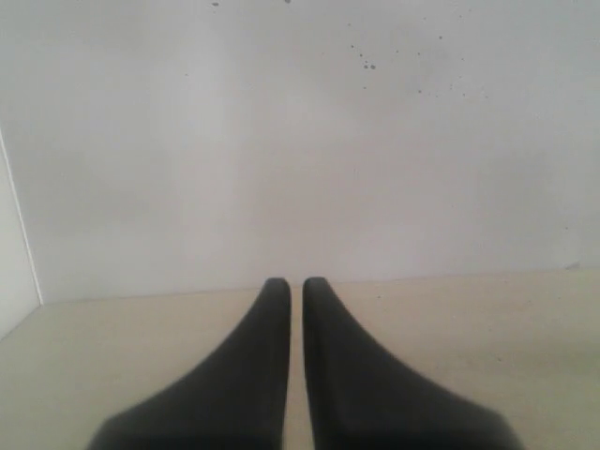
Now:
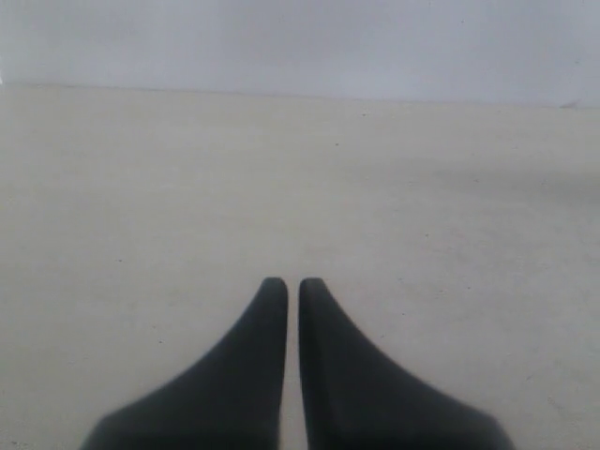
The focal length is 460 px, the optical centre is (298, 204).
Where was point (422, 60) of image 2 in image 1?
[421, 243]
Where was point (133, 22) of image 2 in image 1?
[164, 237]
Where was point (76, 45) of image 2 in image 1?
[112, 261]
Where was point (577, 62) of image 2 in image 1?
[564, 232]
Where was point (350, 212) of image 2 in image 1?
hidden
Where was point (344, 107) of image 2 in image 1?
[357, 291]
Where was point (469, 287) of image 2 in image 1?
out of view
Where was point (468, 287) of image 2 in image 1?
out of view
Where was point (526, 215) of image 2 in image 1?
[551, 395]
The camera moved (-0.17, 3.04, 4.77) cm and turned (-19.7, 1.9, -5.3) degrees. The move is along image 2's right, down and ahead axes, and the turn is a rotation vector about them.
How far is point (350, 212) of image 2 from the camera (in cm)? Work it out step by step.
Same point in image 1: hidden, so can't triangulate
Estimated depth ≈ 42.8 cm
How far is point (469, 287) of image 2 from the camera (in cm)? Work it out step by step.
Same point in image 1: out of view, so can't triangulate
Estimated depth ≈ 35.8 cm
